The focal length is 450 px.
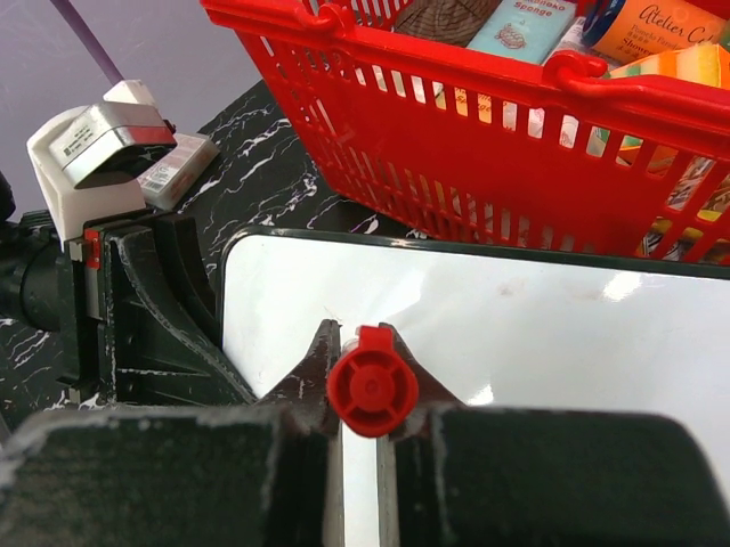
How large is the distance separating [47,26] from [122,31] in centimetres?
8.0

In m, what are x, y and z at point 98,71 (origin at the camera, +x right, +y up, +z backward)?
(-0.336, 0.257, -0.547)

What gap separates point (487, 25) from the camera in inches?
16.92

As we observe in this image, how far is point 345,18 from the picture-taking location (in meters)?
0.26

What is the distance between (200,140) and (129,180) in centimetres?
37.8

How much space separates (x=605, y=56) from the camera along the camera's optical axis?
0.39 metres

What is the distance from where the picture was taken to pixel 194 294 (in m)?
0.26

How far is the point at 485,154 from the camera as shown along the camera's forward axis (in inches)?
11.36

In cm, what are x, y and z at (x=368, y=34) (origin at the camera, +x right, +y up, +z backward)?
(0.0, 14.2, -25.9)

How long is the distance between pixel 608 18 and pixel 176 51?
1.729 feet

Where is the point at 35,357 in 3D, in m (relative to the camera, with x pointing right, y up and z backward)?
(-0.371, -0.088, -0.490)

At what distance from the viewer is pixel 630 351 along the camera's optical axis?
17.9cm

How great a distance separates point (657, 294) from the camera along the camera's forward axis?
17.5cm

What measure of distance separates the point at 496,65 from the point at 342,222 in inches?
11.74

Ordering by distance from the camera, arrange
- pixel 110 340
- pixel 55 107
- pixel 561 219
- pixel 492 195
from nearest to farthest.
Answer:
1. pixel 110 340
2. pixel 561 219
3. pixel 492 195
4. pixel 55 107

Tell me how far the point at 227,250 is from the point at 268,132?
1.363 feet

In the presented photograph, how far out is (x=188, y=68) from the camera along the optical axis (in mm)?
625

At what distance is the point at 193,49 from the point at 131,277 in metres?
0.52

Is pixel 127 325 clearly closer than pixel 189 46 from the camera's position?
Yes

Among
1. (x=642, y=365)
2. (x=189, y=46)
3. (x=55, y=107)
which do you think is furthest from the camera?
(x=189, y=46)

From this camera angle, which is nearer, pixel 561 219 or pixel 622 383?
pixel 622 383

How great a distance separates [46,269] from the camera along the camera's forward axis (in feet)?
0.78

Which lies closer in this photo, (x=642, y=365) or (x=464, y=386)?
(x=642, y=365)
